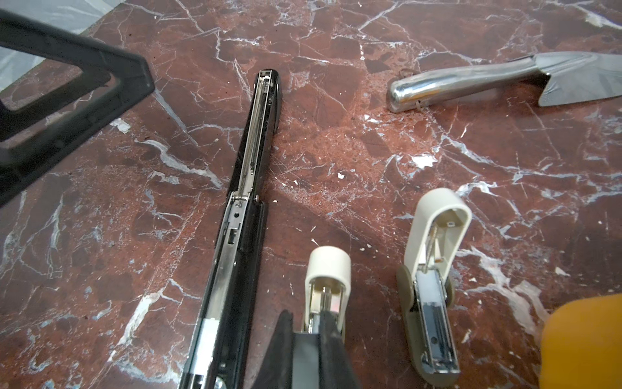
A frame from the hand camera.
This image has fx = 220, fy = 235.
[request] Which sits closer to the camera, the point at (x=277, y=224) or the point at (x=404, y=359), in this frame?
[reply] point at (x=404, y=359)
[request] does the point at (x=341, y=64) sit further than 0.1 m away from the lens
Answer yes or no.
[reply] Yes
[request] The point at (x=277, y=224) and the point at (x=341, y=64): distance in metres? Just the number.
[reply] 0.201
[request] Estimate how far from the lens the point at (x=248, y=102) is. In metres, please. Just the number.
[reply] 0.256
[request] Depth reading at the point at (x=238, y=212) in metres? Just the number.
[reply] 0.170
